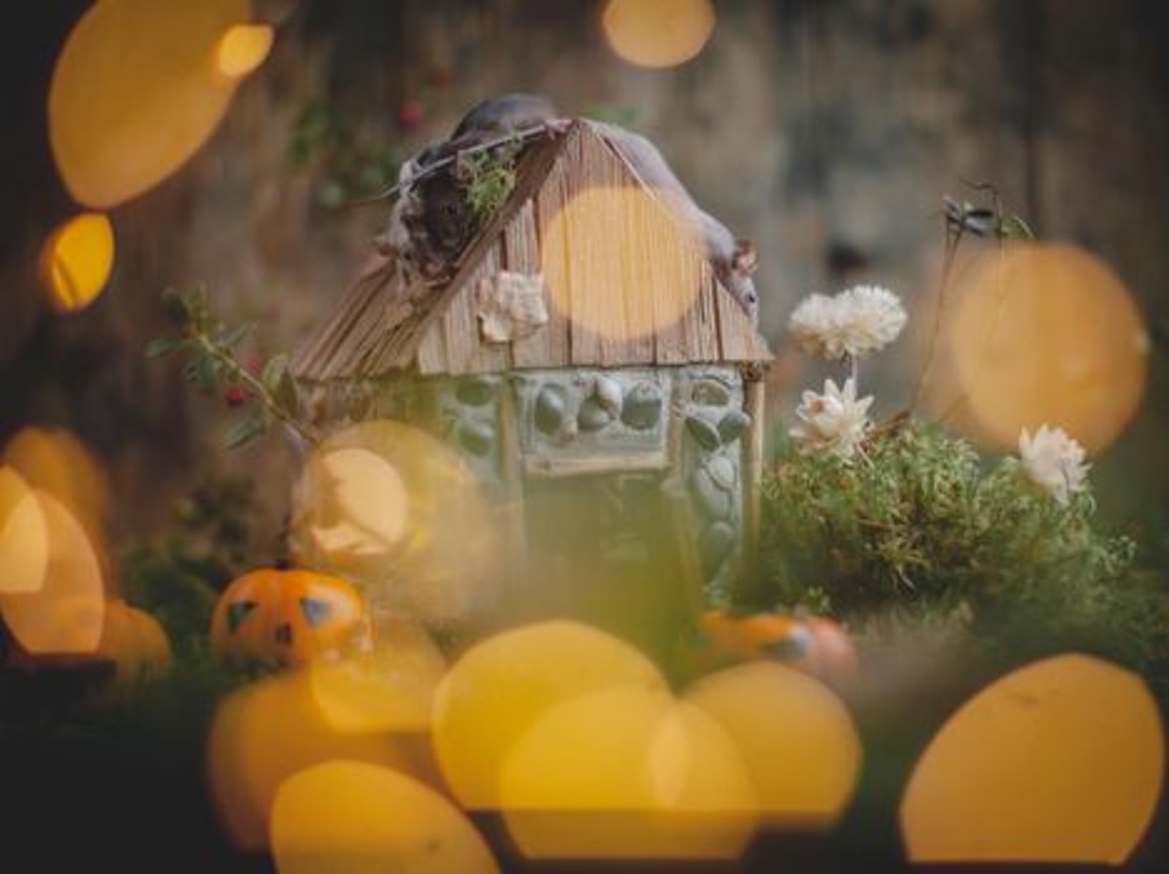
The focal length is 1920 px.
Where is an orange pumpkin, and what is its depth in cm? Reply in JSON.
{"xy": [778, 643], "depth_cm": 65.7}
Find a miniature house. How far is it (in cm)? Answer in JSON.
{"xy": [573, 365], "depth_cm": 72.0}
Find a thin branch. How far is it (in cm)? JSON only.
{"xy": [453, 158], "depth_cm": 74.0}
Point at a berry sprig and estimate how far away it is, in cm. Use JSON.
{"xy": [228, 370], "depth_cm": 76.7}
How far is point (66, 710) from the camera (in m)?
0.673
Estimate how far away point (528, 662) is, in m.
0.674
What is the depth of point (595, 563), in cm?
73.6
